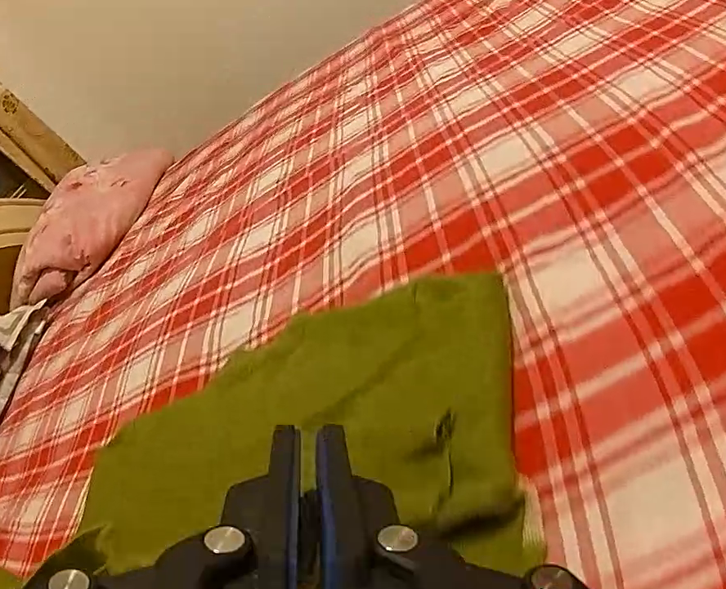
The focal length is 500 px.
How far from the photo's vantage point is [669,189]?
30.7 cm

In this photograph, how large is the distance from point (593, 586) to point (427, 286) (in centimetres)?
23.3

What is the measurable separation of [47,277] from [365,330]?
1.061 m

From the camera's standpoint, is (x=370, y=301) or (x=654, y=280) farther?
(x=370, y=301)

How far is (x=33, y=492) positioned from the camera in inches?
21.25

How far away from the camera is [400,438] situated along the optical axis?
0.285 meters

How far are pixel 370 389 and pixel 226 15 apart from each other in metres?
1.832

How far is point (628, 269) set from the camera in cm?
29.1

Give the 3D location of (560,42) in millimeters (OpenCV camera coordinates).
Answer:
(258, -316, 545)

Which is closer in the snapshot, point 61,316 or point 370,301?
point 370,301

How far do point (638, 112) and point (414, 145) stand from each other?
0.856 feet

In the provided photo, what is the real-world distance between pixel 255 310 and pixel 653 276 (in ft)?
1.291

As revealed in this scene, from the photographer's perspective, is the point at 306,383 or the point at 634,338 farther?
the point at 306,383

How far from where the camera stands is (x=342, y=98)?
0.874 metres

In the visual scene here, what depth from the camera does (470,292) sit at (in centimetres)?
32.9

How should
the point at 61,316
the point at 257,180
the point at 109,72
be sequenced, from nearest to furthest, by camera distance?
the point at 257,180, the point at 61,316, the point at 109,72

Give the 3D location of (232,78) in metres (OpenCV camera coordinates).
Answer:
(-0.492, -0.854, 1.799)

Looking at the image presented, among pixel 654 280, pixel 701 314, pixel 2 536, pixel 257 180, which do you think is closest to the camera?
pixel 701 314

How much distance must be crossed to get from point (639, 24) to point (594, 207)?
0.326 meters

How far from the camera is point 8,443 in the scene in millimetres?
703

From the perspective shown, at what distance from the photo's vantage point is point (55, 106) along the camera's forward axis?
1643mm

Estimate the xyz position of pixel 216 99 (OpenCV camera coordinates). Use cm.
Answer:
(-56.3, -77.9, 182.2)

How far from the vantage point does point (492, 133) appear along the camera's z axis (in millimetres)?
477
